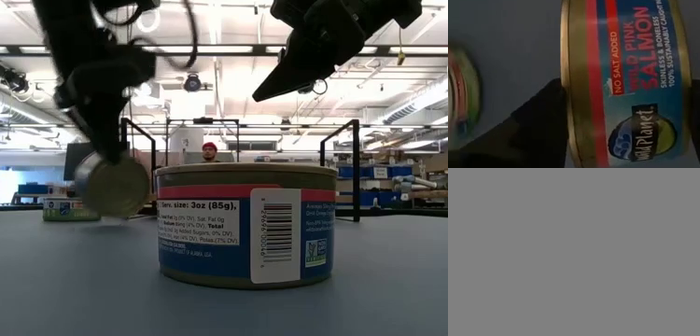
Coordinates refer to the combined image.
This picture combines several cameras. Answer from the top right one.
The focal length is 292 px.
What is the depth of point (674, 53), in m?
0.10
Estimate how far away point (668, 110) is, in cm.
10.0
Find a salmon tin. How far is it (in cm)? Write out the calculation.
Location: (626, 87)
Opposite edges: (561, 80), (690, 65)
Apparent span = √((690 − 561)² + (80 − 65)²) = 130 px
Actual span ≈ 4.5 cm
Depth = focal length × actual span / apparent span = 292 × 4.5 / 130 = 10.1 cm
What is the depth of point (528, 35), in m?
0.20
